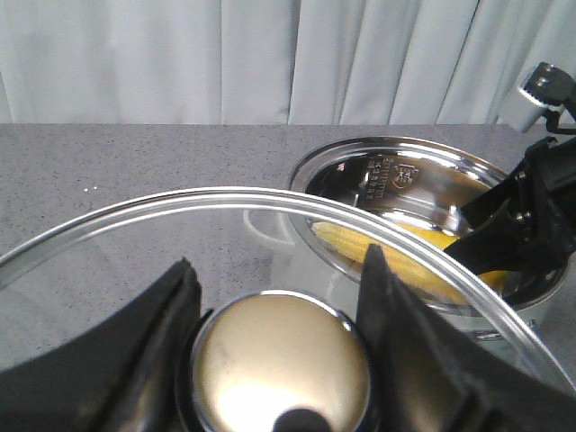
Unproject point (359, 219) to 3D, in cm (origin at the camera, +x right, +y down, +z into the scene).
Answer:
(3.2, 1.0, 19.8)

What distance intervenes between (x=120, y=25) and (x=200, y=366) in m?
0.64

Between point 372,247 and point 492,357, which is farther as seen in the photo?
point 372,247

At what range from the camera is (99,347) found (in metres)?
0.08

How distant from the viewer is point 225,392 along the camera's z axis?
9.0 cm

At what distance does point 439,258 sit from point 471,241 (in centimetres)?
17.0

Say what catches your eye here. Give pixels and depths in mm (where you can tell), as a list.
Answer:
- pot [414, 191]: 492 mm
- glass lid [225, 202]
- metal knob [281, 364]: 95 mm

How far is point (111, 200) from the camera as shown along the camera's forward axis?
22.12 inches

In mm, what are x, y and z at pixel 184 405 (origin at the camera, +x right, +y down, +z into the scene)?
(-21, 43, 91)

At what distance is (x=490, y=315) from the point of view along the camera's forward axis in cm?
17.1

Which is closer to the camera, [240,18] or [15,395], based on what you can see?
[15,395]

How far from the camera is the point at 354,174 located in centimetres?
47.1

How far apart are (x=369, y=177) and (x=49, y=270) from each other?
0.35 meters

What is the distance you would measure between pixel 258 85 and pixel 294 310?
64.8 centimetres

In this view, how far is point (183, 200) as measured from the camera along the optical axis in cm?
19.5

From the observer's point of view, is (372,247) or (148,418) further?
(372,247)

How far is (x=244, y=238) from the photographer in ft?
1.73

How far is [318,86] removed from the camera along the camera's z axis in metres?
0.73
